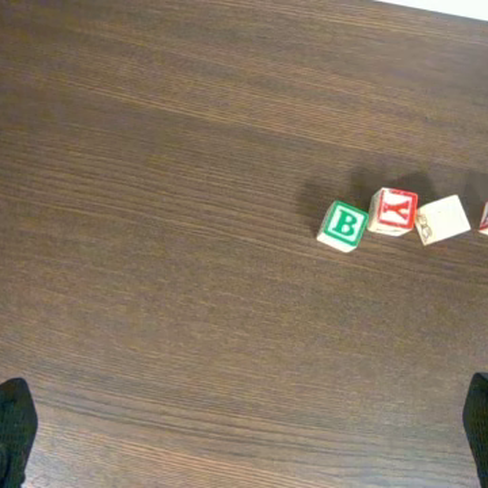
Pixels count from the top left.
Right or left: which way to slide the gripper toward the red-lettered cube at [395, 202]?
Right
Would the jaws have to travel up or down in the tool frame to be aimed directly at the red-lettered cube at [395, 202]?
Down
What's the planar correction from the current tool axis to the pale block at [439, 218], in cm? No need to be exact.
15 cm to the right; 6 cm down
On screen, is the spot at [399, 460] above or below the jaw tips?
Below
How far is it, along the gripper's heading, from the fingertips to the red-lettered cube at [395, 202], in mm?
Approx. 261 mm
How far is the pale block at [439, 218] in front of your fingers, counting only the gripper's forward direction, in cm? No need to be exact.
Approx. 25 cm
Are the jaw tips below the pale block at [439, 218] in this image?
Yes
